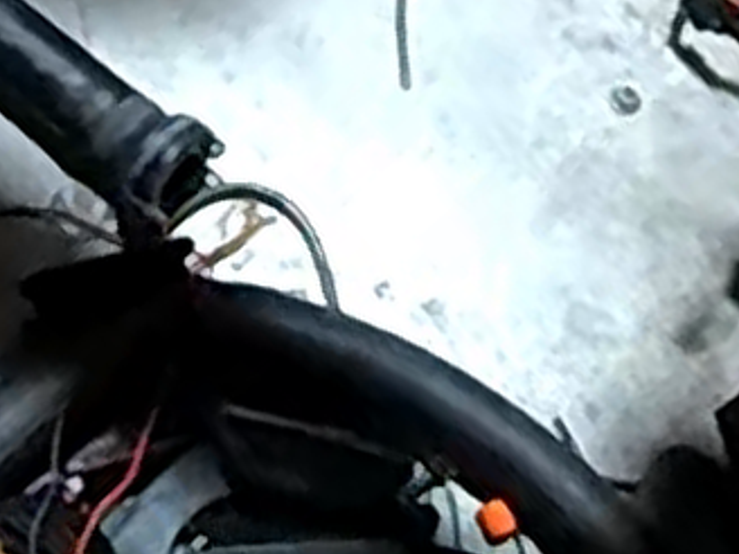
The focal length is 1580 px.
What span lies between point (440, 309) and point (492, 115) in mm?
90

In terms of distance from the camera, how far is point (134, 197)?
0.612m

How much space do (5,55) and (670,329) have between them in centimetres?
29.2

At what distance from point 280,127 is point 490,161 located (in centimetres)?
8.9

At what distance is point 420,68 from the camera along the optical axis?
2.224 feet

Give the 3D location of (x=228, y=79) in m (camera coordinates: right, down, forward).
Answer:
(-0.059, -0.083, 0.664)

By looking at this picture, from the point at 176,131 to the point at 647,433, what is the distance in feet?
0.723

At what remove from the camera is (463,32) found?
68.5 cm

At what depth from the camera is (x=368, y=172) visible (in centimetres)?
66.1

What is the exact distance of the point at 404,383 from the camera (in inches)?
23.66

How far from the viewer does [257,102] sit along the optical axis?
26.21 inches

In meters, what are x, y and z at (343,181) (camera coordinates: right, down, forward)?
(-0.011, -0.040, 0.659)

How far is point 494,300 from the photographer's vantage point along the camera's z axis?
64.8cm

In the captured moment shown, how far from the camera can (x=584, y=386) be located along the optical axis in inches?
25.06

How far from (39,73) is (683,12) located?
0.273m

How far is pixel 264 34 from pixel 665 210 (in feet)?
0.603

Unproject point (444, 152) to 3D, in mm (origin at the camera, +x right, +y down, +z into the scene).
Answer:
(31, -52, 668)

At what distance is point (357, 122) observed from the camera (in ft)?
2.191
